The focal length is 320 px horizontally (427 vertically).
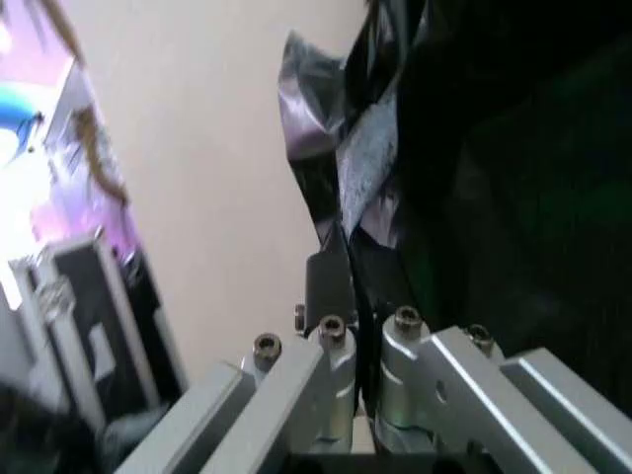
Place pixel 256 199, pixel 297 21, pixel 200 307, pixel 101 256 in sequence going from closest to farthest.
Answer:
pixel 297 21 → pixel 256 199 → pixel 200 307 → pixel 101 256

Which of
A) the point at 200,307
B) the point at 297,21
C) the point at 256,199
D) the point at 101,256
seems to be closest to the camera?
the point at 297,21

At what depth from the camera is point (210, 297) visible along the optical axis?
54.5 centimetres

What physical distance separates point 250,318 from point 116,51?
1.449ft

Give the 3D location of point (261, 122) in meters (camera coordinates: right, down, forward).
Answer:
(-0.063, -0.109, 0.404)

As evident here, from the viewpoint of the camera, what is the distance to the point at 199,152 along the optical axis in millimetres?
490

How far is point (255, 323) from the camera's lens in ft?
1.586

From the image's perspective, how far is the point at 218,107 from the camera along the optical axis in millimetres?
446

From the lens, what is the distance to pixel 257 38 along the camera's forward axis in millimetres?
383

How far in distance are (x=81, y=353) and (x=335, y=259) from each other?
3.318ft

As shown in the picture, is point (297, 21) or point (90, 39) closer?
point (297, 21)

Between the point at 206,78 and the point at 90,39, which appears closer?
the point at 206,78

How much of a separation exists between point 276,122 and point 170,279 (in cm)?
36.4

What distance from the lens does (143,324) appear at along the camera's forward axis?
102.2 cm

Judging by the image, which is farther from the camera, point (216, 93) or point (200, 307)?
point (200, 307)

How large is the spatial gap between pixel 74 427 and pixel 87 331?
0.278 m

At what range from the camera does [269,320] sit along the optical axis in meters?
0.463

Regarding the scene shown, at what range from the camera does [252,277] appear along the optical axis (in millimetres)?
470

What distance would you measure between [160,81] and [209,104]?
126 mm

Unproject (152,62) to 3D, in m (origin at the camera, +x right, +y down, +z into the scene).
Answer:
(-0.259, -0.215, 0.521)

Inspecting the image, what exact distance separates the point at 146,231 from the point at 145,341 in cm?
50.4

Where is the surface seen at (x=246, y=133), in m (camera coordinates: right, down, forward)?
(-0.086, -0.103, 0.423)

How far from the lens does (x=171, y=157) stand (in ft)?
1.768
